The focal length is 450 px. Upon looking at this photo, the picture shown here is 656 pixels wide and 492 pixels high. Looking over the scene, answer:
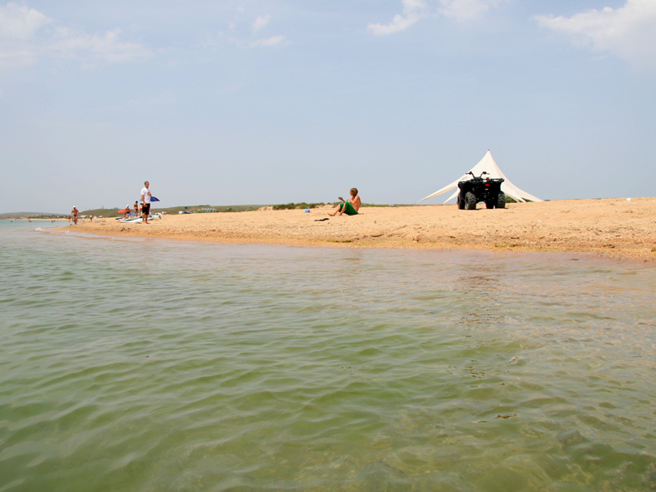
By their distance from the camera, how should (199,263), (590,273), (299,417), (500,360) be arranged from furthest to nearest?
1. (199,263)
2. (590,273)
3. (500,360)
4. (299,417)

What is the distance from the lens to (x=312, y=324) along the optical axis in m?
4.83

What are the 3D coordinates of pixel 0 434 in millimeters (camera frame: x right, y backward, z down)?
(-1901, -2646, 1097)

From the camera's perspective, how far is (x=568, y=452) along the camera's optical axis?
231 centimetres

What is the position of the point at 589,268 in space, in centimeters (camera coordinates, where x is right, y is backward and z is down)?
(482, -825, 42)

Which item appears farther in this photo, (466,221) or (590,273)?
(466,221)

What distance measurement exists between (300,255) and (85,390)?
8.61 metres

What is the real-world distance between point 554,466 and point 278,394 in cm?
169

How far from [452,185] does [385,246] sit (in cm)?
1765

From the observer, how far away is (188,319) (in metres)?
5.16

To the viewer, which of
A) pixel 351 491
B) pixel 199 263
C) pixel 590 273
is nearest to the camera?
pixel 351 491

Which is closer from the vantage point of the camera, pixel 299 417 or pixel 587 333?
pixel 299 417

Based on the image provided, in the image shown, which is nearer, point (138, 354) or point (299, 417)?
point (299, 417)

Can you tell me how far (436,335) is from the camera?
171 inches

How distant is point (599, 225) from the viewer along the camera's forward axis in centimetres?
1256

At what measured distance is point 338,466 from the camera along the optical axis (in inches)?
88.2

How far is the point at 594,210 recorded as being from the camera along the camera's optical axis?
14939 mm

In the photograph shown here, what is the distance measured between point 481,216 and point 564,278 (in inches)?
348

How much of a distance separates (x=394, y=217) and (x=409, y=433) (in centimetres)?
1581

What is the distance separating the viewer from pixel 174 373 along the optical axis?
137 inches

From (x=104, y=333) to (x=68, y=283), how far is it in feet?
12.8

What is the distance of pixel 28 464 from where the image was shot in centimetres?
233

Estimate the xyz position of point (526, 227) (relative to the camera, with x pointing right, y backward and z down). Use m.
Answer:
(5.84, -13.17, -0.54)
